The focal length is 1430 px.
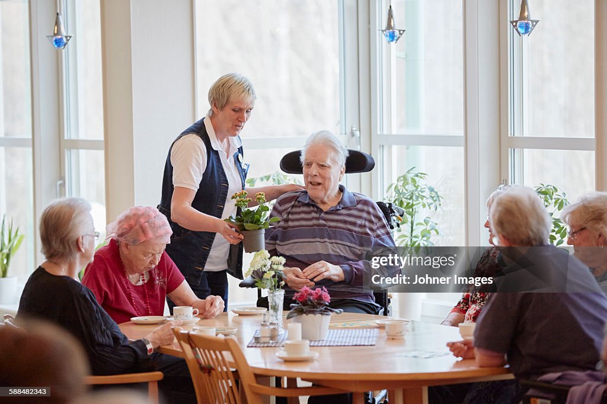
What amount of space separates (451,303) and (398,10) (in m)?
1.94

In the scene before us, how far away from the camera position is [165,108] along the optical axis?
28.5 ft

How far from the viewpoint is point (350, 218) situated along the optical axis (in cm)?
690

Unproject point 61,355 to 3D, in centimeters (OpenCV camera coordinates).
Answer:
(-48, 30, 283)

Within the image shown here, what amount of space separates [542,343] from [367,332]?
4.10 feet

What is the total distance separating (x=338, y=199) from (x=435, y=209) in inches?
84.1

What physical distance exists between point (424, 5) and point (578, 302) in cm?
497

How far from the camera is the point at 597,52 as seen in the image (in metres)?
6.59

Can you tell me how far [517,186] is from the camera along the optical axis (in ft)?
15.9

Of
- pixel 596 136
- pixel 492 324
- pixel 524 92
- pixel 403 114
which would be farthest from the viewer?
pixel 403 114

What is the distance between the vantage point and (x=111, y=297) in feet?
19.1

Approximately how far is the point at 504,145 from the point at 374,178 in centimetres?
174

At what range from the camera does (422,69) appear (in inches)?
361

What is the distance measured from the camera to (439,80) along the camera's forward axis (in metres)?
8.95

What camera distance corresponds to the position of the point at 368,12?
9.78 m

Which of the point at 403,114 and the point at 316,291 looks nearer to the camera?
the point at 316,291

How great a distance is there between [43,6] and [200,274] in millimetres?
4358

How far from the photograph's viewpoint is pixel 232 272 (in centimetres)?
696

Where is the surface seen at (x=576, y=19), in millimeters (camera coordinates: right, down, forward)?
(1429, -954, 7512)

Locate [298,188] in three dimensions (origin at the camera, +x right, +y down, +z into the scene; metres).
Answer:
(-0.03, -0.07, 7.27)

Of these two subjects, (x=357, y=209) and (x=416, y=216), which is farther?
(x=416, y=216)

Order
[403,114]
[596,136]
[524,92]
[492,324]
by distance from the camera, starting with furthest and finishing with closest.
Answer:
[403,114], [524,92], [596,136], [492,324]

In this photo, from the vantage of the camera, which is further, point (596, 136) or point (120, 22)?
point (120, 22)
